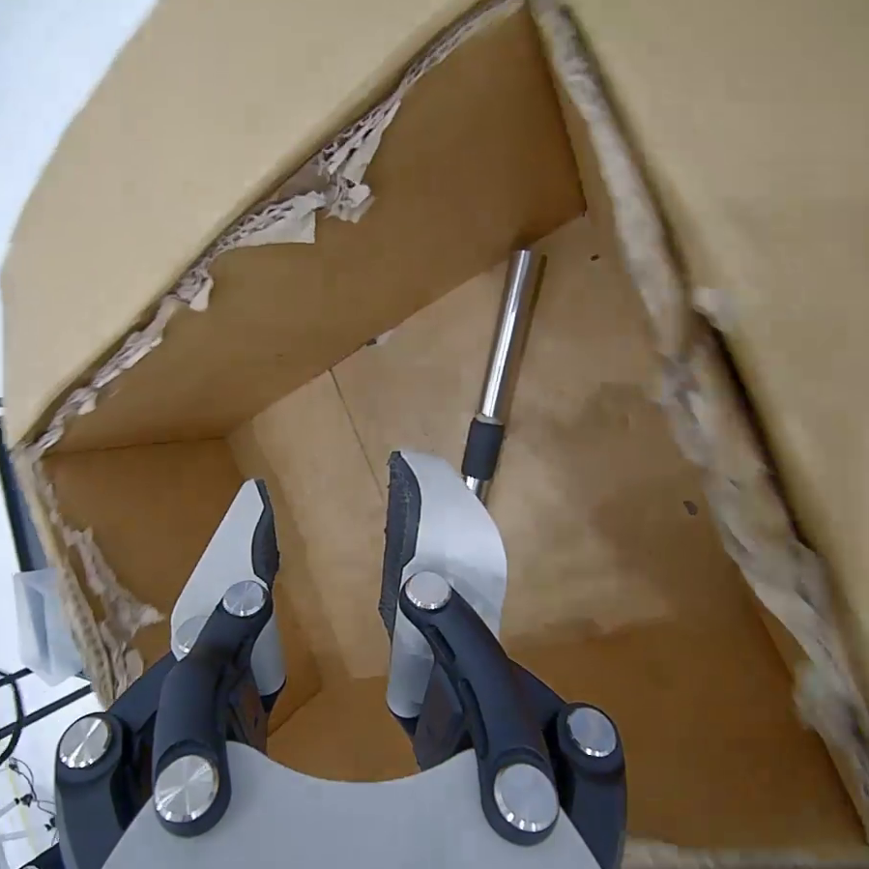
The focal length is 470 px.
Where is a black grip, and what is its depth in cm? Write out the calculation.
Pixel: (482, 448)
Opposite edges: (476, 477), (489, 421)
Apparent size = √((489 − 476)² + (477 − 421)²) = 57 px
Physical size ≈ 3.3 cm
Depth = focal length × physical size / apparent size = 470 × 3.3 / 57 = 27.2 cm
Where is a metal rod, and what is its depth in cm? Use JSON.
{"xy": [526, 268], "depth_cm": 23.7}
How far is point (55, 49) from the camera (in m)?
1.493
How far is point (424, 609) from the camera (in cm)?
8.5
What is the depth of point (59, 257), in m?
0.211
